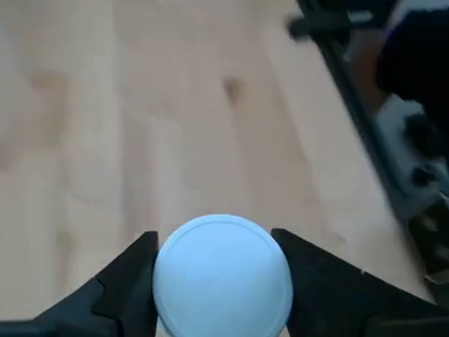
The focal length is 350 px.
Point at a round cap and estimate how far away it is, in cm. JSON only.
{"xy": [168, 297], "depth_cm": 8.4}
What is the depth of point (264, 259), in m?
0.087
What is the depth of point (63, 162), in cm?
28.1
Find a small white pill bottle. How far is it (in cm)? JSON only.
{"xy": [220, 285], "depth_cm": 8.5}
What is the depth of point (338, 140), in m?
0.267
